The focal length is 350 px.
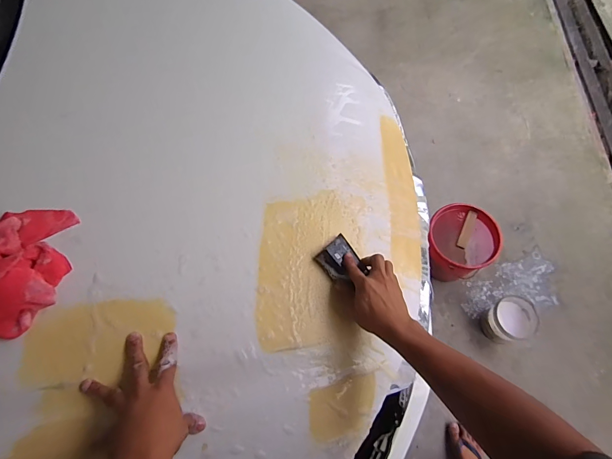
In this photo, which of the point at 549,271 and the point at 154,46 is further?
the point at 549,271

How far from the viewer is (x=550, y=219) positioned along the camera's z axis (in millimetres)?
1585

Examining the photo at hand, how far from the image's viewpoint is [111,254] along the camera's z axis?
53.6cm

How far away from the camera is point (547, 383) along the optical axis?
4.199 feet

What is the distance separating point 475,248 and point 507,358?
0.481 metres

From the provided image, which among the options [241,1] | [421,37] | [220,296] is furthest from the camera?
[421,37]

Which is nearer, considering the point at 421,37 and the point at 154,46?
the point at 154,46

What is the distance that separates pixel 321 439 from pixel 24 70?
805 millimetres

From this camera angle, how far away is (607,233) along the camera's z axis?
1560mm

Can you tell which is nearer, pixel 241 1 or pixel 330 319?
pixel 330 319

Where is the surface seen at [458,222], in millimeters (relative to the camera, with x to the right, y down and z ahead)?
(579, -27, 1286)

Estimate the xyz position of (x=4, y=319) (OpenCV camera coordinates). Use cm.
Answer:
(-36.4, 11.0, 44.9)

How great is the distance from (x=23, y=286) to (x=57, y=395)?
144 mm

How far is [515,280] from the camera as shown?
1.460 meters

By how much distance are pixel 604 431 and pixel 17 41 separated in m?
1.999

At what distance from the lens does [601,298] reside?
1429 millimetres

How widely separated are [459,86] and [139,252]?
2.040 metres

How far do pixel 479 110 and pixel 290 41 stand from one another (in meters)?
1.411

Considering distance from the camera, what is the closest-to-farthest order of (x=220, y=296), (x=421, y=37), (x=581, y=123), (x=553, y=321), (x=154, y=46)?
(x=220, y=296), (x=154, y=46), (x=553, y=321), (x=581, y=123), (x=421, y=37)

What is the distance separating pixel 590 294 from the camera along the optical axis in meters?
1.430

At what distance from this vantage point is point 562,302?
142.6 centimetres

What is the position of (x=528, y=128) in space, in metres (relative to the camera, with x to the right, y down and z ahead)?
(1.233, -0.554, 1.847)

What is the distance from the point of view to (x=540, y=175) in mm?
1681
